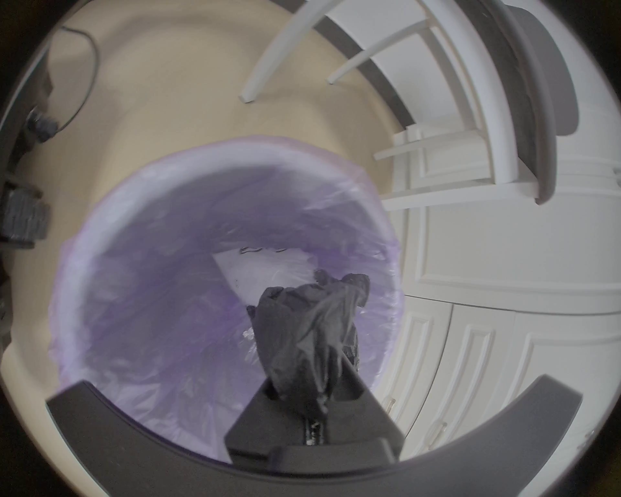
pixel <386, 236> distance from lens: 5 inches.
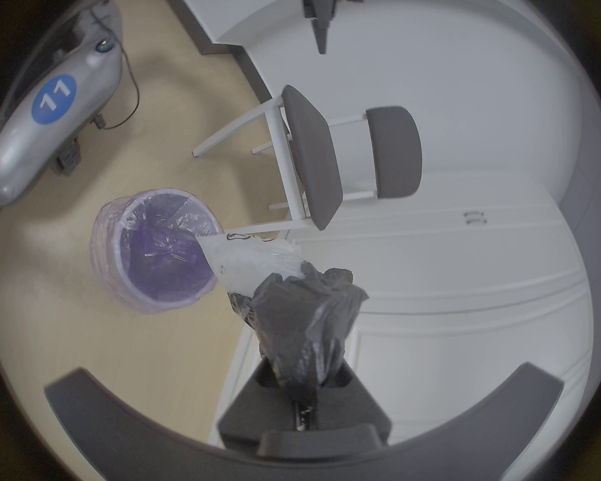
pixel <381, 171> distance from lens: 24 inches.
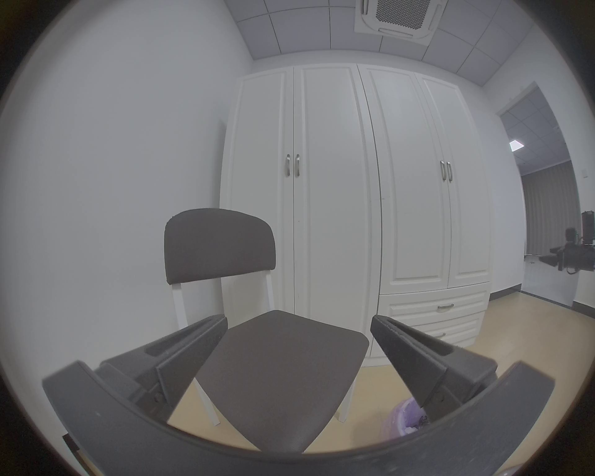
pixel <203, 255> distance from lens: 15 inches.
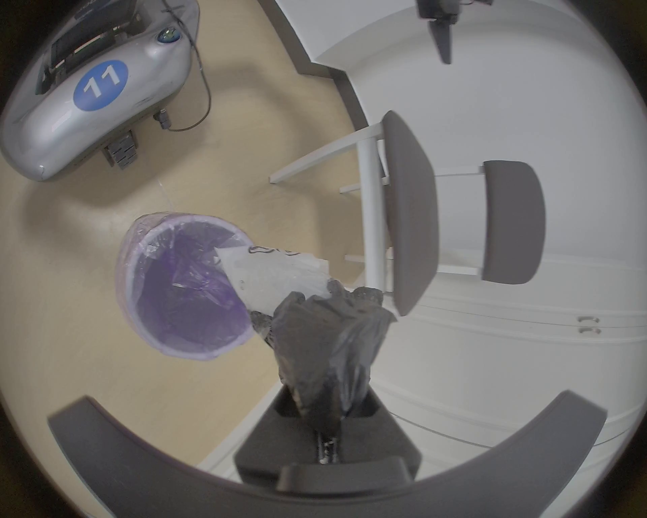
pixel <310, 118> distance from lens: 26 inches.
